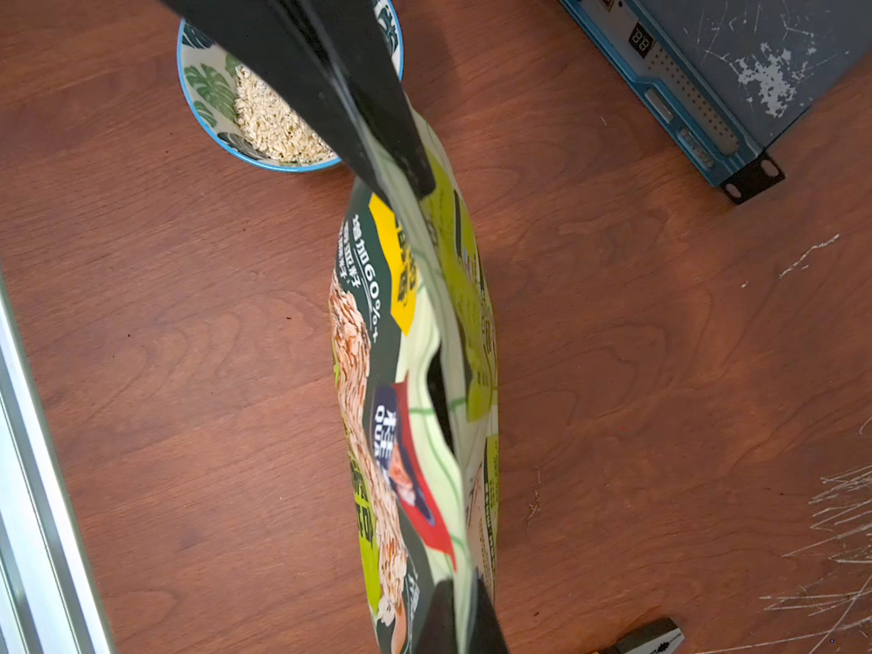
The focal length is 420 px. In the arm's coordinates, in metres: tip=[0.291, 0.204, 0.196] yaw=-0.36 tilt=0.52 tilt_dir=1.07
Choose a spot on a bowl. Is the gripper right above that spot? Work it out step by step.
Bowl: pixel (204, 60)
Where the gripper would land: (444, 463)
Gap right in the picture ~ -0.142 m
Gap up in the picture ~ 0.220 m
Picture right, in the arm's axes = (cos(yaw), sin(yaw)) = (cos(-0.36), sin(-0.36)) = (0.936, -0.352)
Picture up, in the arm's axes = (-sin(yaw), cos(yaw)) = (0.352, 0.936)
Move = gap right * picture right + gap up * picture up = -0.142 * (0.936, -0.352) + 0.220 * (0.352, 0.936) = (-0.055, 0.256) m
New position = tip + move = (0.291, 0.204) + (-0.055, 0.256) = (0.236, 0.460) m
Length of the move = sqrt((-0.055)**2 + 0.256**2) = 0.262 m
Lined up (within 0.02 m)? 0.262 >= 0.02, so no
